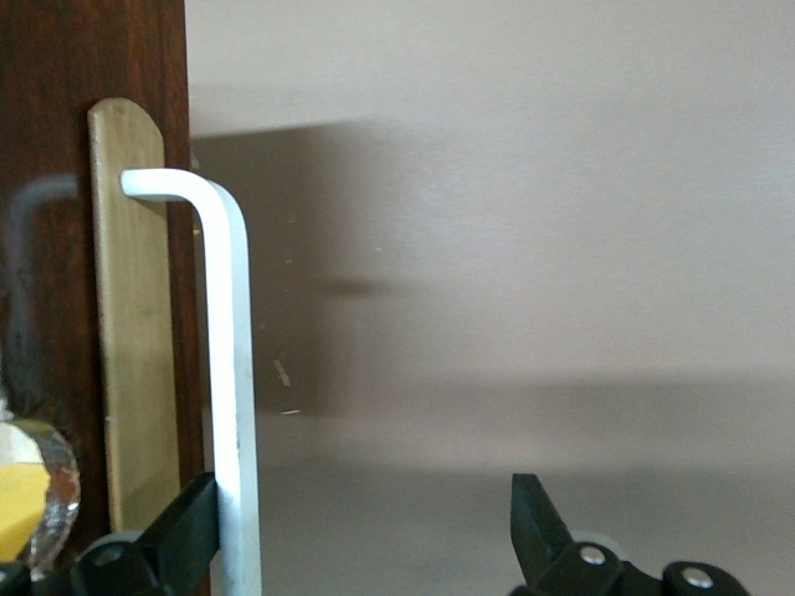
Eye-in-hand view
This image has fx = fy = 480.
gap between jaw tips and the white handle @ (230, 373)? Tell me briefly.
6.6cm.
